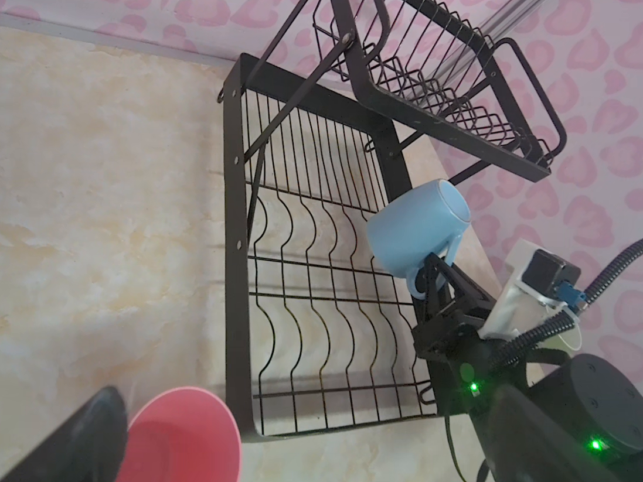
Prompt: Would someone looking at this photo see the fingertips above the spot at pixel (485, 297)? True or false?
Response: false

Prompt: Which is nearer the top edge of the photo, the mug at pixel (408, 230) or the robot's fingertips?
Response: the mug at pixel (408, 230)

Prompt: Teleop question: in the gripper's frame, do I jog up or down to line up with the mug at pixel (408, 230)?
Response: down

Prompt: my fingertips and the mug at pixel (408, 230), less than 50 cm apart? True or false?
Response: true

